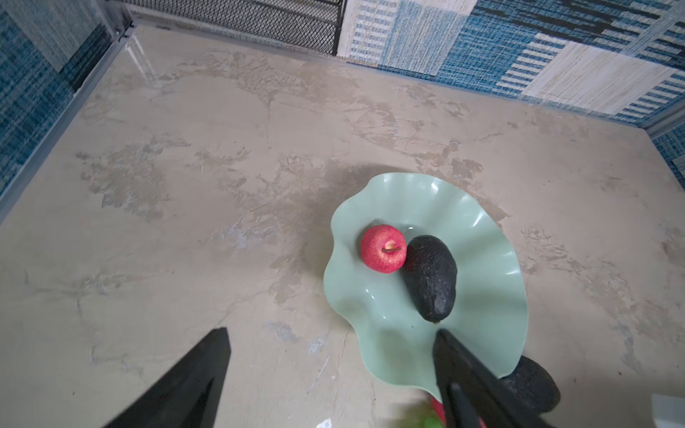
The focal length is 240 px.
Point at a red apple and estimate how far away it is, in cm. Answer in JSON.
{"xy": [384, 244], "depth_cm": 27.7}
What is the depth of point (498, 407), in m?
0.060
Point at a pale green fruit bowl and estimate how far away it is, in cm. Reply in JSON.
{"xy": [415, 202], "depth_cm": 32.2}
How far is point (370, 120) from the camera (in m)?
0.428
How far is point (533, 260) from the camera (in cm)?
36.0
